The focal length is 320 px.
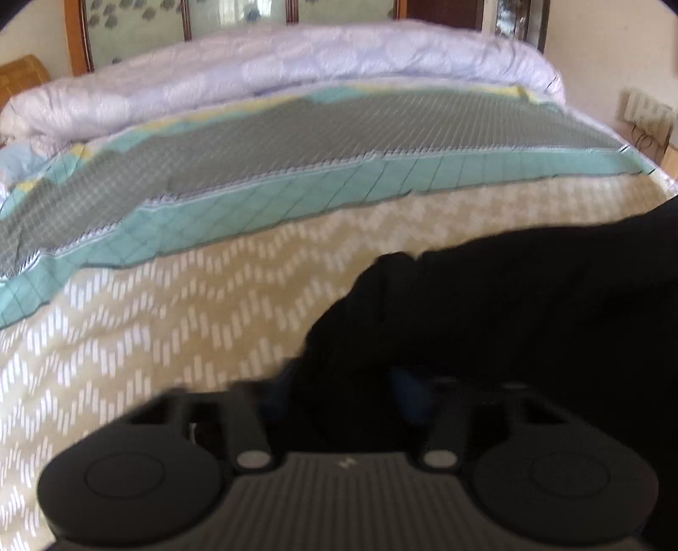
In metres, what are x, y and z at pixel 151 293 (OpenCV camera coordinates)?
(-0.143, 0.001, 0.200)

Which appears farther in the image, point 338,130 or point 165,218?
point 338,130

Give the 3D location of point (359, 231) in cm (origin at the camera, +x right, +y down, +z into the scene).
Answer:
(1.0, -4.7, 24.6)

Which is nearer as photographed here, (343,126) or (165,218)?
(165,218)

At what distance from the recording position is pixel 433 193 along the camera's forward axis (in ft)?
0.939

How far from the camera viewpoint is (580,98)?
1271 mm

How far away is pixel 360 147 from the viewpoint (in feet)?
1.143

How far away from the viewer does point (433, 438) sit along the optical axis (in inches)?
2.56

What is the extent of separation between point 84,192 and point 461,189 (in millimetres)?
469

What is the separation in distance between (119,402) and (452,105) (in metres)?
0.629

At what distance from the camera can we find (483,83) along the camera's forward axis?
2.263 ft

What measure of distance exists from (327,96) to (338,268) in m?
0.438

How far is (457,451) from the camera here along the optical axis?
6.0 cm

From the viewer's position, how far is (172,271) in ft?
0.709

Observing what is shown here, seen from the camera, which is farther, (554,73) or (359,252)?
(554,73)

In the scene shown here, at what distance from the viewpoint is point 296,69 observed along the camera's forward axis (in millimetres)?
615

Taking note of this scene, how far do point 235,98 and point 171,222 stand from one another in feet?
1.678

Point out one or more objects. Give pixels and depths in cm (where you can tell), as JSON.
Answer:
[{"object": "black pants", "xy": [530, 305]}, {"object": "patterned bedspread", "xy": [148, 318], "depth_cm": 18.6}, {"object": "rolled lilac quilt", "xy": [297, 72], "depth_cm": 61.7}]
